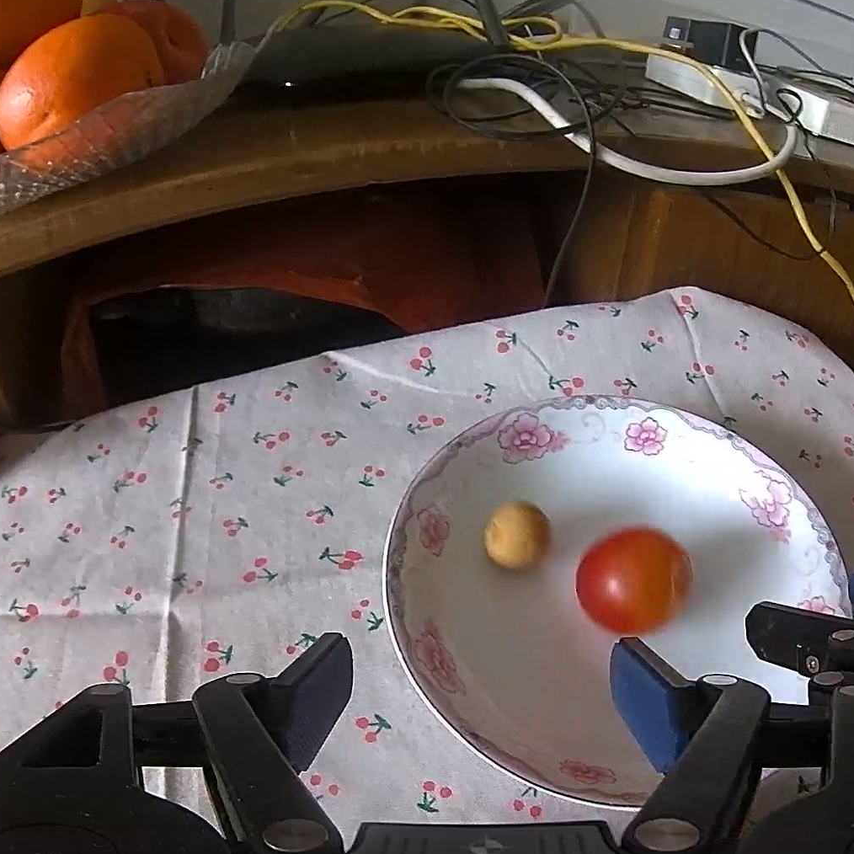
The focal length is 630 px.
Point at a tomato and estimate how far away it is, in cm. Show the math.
Location: (634, 579)
Endpoints: (594, 619), (673, 540)
Apparent size = sqrt((673 - 594)**2 + (619 - 540)**2) = 112 px
Real size ~ 4.1 cm
Depth = focal length * real size / apparent size = 630 * 4.1 / 112 = 23.1 cm
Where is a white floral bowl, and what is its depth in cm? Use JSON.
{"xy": [503, 651], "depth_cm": 23.0}
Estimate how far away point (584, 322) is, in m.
0.338
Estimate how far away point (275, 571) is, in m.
0.257
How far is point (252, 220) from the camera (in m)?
0.364
